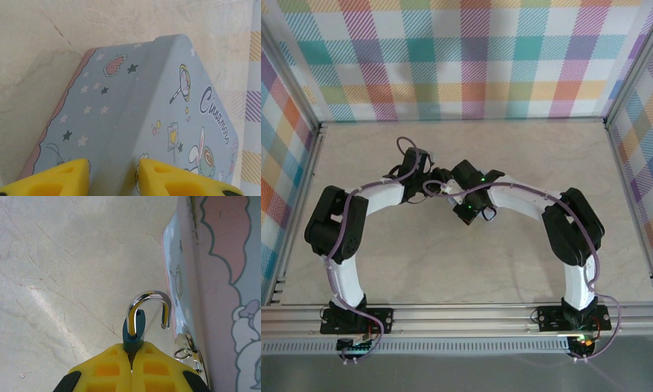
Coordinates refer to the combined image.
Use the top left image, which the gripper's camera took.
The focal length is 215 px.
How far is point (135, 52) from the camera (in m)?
0.128
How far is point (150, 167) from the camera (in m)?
0.079
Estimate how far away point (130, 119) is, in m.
0.101
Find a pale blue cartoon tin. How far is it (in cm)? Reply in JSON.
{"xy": [158, 99], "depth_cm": 10.2}
